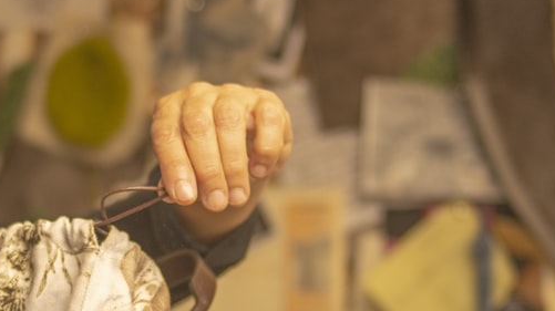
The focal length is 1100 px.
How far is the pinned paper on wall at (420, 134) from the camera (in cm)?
157.8
